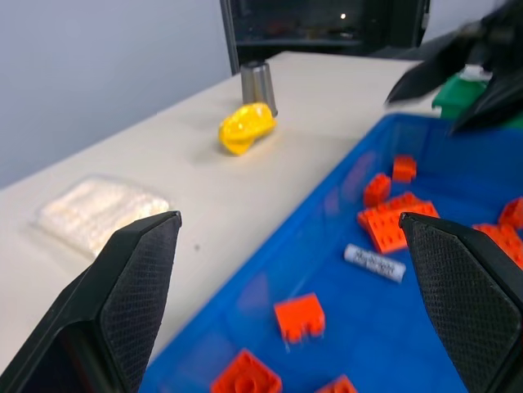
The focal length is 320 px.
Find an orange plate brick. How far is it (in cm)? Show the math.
Location: (300, 315)
Edges: (279, 325), (322, 312)
Span in the image = sqrt((322 - 279)**2 + (325 - 312)**2) = 45 px
Real span ~ 3.0 cm
Depth = focal length * real span / span in the image = 320 * 3.0 / 45 = 21.3 cm
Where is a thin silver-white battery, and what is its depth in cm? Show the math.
Location: (384, 266)
Edges: (345, 250), (404, 274)
Span in the image = sqrt((404 - 345)**2 + (274 - 250)**2) = 64 px
Real span ~ 4.6 cm
Depth = focal length * real span / span in the image = 320 * 4.6 / 64 = 23.0 cm
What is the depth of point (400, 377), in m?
0.189
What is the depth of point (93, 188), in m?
0.360
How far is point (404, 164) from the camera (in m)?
0.339
